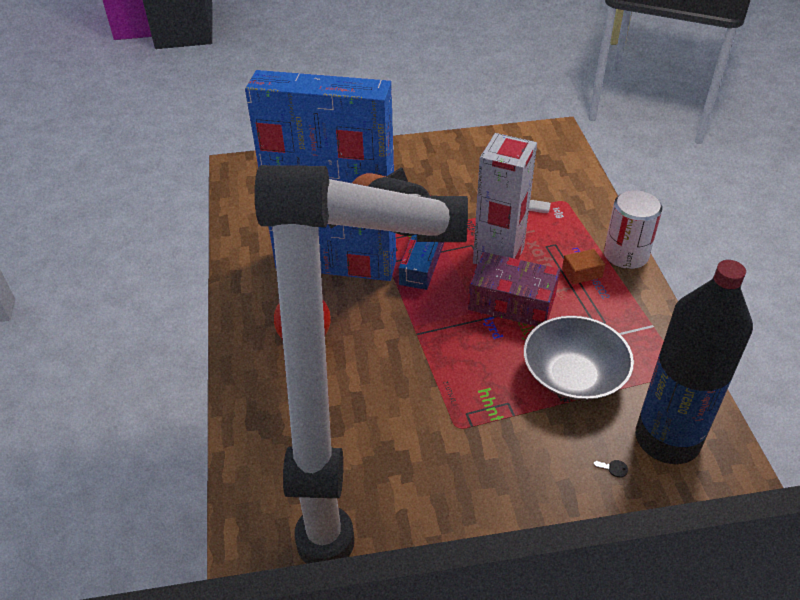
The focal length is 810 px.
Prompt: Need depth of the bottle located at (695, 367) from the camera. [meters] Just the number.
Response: 0.93

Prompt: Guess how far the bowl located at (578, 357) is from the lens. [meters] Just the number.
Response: 1.19

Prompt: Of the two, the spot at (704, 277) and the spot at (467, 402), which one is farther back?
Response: spot at (704, 277)

